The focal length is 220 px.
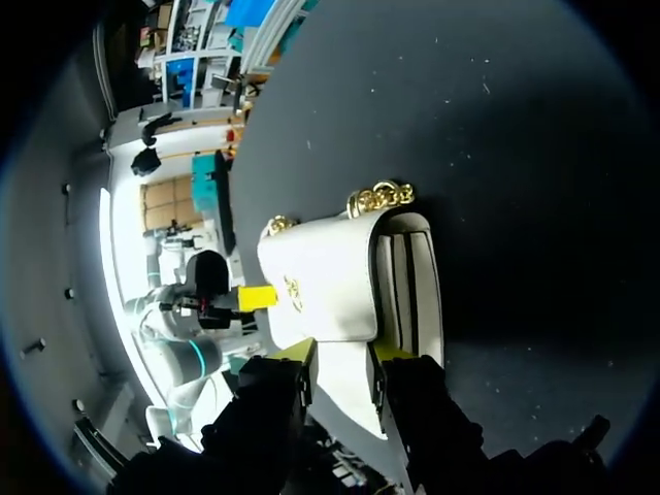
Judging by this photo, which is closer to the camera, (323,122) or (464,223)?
(464,223)

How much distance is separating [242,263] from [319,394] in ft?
1.548

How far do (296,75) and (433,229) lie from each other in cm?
24.0

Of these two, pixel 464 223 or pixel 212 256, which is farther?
pixel 212 256

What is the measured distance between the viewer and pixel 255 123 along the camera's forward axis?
1.116 ft

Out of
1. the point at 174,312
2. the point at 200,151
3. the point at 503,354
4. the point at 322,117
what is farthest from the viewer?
the point at 200,151

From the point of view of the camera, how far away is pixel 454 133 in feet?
0.279

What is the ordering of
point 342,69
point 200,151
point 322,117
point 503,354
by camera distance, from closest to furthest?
point 503,354 → point 342,69 → point 322,117 → point 200,151

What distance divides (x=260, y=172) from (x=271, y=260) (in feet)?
0.728

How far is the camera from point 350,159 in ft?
0.499

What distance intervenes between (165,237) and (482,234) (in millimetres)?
1572

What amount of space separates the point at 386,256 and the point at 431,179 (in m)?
0.048

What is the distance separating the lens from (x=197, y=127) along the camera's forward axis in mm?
2231

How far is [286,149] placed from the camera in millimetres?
240

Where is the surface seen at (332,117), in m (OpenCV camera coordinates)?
(-0.008, -0.117, 0.157)

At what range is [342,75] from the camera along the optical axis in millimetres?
134

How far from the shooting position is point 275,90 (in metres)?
0.244

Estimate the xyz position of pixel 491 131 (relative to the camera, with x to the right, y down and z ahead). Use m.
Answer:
(0.067, -0.056, 0.069)

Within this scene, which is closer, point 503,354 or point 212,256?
point 503,354

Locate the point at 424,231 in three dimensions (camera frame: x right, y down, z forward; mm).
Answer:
(41, -12, 104)

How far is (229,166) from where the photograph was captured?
1.223 metres

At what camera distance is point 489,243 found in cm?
8.4

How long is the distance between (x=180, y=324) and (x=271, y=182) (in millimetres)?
258
